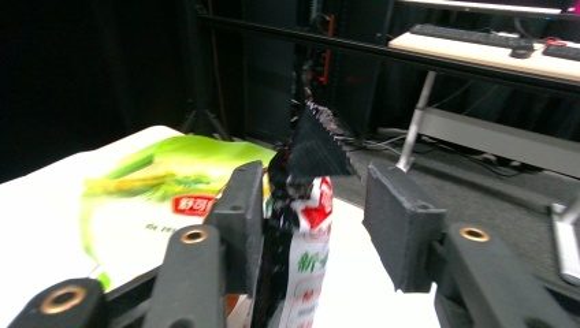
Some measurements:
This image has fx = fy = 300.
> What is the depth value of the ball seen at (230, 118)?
not visible
> Do you see a snack packet anywhere? Write 1 for yes and 0 for no.
1
> What's the depth of the surface at (52, 51) in this frame?
about 39.3 in
> Which is the more distant of the surface at (508, 179) and the surface at (157, 170)?
the surface at (508, 179)
